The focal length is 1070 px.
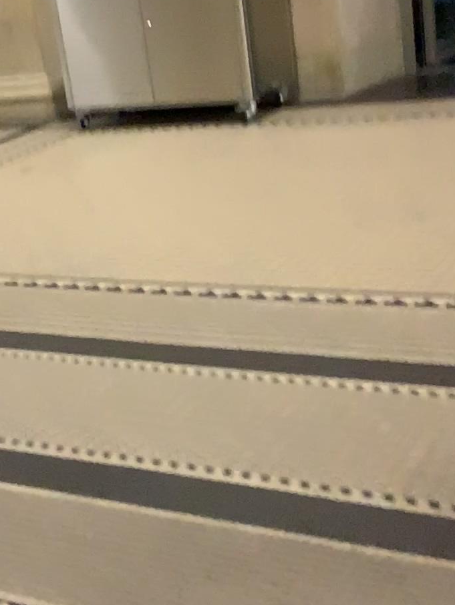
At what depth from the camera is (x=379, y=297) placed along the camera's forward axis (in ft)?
9.47

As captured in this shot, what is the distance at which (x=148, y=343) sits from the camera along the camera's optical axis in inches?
110

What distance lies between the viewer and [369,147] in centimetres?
469

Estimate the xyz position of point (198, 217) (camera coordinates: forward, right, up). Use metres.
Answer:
(3.84, -0.10, 0.31)

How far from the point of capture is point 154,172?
4.69m

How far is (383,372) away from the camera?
2.44 m

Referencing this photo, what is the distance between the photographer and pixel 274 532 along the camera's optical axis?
1.89 metres

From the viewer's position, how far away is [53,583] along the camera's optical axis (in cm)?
182

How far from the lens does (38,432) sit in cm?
234

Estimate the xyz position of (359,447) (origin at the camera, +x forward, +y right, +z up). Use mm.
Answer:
(2124, 255, -282)

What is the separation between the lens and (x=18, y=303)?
322cm

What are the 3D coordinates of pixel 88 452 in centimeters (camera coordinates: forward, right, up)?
(223, -29, -31)
